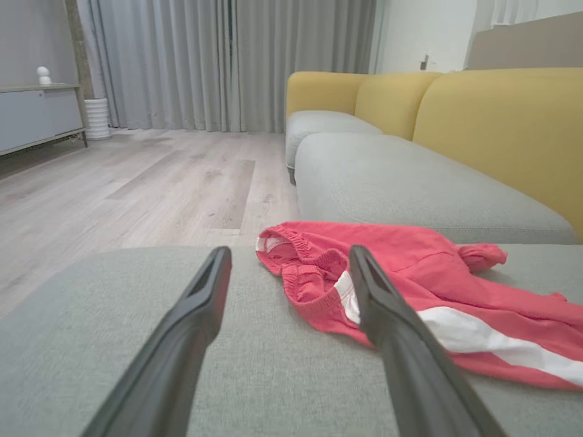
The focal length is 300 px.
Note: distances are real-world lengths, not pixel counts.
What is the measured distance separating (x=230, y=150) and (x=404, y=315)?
8.738ft

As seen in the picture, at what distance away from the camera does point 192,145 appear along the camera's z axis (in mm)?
2715

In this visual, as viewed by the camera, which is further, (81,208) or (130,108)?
(130,108)

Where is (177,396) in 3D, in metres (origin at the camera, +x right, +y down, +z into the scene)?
(-0.024, 0.038, 0.060)

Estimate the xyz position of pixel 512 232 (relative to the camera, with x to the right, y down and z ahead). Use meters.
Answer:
(0.462, 0.030, 0.611)

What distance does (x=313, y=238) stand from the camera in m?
0.359

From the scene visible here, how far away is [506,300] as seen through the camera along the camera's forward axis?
0.274 metres

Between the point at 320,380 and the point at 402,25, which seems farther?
the point at 402,25

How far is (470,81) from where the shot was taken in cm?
118.2

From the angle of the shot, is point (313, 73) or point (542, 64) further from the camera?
point (313, 73)

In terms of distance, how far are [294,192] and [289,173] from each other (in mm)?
201

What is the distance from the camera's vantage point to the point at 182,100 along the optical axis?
3389 mm

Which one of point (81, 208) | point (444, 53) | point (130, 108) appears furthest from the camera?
point (130, 108)

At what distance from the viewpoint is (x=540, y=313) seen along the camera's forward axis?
0.257 m

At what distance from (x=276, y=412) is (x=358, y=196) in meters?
0.559

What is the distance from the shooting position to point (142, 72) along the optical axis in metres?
3.249

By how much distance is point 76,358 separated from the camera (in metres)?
0.233

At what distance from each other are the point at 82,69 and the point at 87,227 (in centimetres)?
221.7

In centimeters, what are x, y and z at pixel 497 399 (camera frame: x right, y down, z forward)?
(15.1, 13.3, 20.6)

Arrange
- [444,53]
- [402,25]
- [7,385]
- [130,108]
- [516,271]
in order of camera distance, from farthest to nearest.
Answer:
1. [130,108]
2. [402,25]
3. [444,53]
4. [516,271]
5. [7,385]

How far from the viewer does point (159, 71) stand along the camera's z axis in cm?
326.6

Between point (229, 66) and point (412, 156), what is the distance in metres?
2.908

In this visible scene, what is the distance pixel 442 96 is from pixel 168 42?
3.006 m
